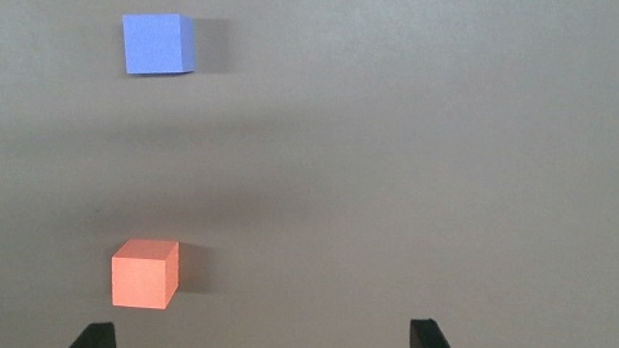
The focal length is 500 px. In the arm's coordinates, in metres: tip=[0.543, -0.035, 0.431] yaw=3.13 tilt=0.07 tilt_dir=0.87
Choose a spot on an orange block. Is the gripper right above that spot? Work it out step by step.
Orange block: at (146, 264)
Where the gripper would land: (300, 135)
Error right in the picture ≈ -0.174 m
Error up in the picture ≈ -0.138 m
Picture right, in the arm's axes = (cos(yaw), sin(yaw)) = (cos(3.13), sin(3.13)) = (-1.000, 0.012)
Picture up, in the arm's axes = (-sin(yaw), cos(yaw)) = (-0.012, -1.000)
Move = error right * picture right + error up * picture up = -0.174 * (-1.000, 0.012) + (-0.138) * (-0.012, -1.000) = (0.176, 0.136) m
New position = tip + move = (0.543, -0.035) + (0.176, 0.136) = (0.719, 0.101) m
Distance to move = sqrt(0.176^2 + 0.136^2) = 0.222 m
Lined up (within 0.02 m)? 0.222 >= 0.02, so no
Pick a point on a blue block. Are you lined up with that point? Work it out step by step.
Blue block: at (157, 39)
Where the gripper would land: (300, 135)
Error right in the picture ≈ -0.144 m
Error up in the picture ≈ 0.111 m
Picture right, in the arm's axes = (cos(yaw), sin(yaw)) = (cos(3.13), sin(3.13)) = (-1.000, 0.012)
Picture up, in the arm's axes = (-sin(yaw), cos(yaw)) = (-0.012, -1.000)
Move = error right * picture right + error up * picture up = -0.144 * (-1.000, 0.012) + 0.111 * (-0.012, -1.000) = (0.143, -0.113) m
New position = tip + move = (0.543, -0.035) + (0.143, -0.113) = (0.686, -0.148) m
Distance to move = sqrt(0.143^2 + (-0.113)^2) = 0.182 m
Lined up (within 0.02 m)? 0.182 >= 0.02, so no
